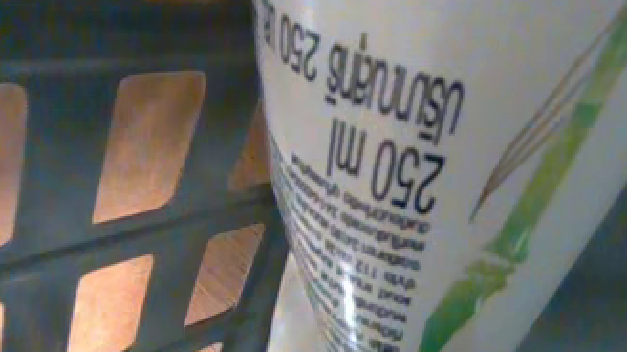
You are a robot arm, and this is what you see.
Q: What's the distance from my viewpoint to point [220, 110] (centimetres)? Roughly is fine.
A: Approx. 10 centimetres.
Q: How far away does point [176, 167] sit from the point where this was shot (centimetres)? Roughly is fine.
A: Approx. 10 centimetres.
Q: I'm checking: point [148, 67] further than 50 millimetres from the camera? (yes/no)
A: Yes.
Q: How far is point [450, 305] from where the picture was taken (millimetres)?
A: Approx. 62 millimetres.
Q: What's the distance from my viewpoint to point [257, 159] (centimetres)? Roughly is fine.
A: Approx. 11 centimetres.
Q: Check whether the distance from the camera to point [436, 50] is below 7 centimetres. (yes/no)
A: Yes.
